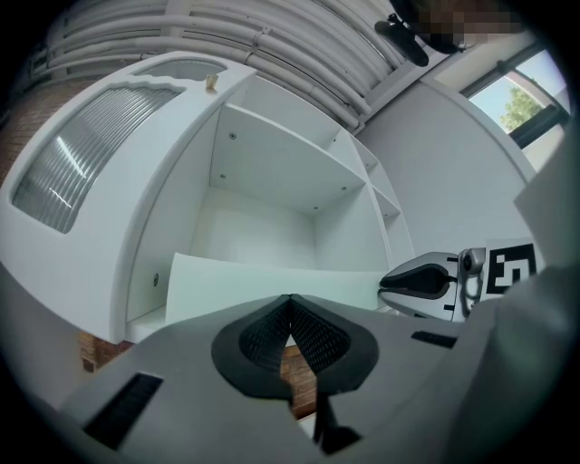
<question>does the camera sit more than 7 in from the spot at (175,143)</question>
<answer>No.</answer>
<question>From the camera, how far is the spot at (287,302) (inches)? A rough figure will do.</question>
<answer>4</answer>
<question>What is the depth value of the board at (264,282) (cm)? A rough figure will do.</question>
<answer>12</answer>
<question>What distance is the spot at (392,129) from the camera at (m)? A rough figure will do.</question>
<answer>0.85</answer>
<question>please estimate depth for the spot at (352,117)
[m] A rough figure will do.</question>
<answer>0.88</answer>
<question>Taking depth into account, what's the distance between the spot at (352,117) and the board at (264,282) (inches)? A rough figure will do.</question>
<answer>53</answer>
